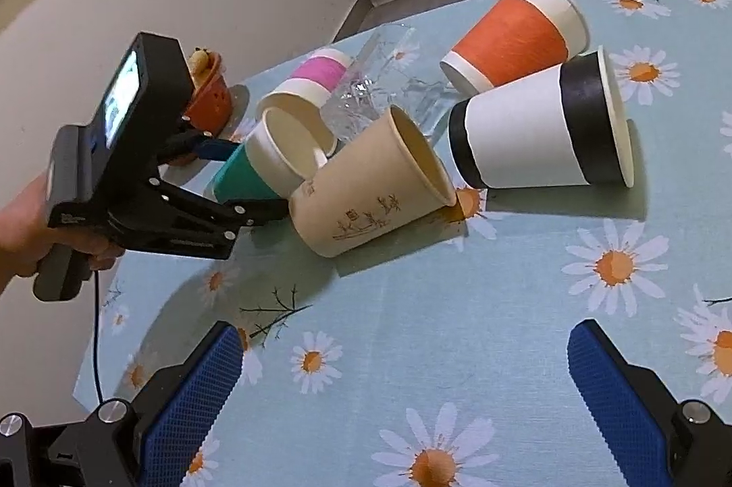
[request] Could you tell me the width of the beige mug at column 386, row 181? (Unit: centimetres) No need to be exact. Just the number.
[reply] 5
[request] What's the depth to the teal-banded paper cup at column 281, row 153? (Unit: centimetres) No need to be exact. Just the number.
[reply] 29
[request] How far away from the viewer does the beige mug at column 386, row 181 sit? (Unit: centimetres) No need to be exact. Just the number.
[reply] 22
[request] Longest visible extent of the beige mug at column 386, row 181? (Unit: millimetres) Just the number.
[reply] 99
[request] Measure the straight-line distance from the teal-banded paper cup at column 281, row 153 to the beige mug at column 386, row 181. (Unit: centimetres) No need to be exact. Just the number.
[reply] 11
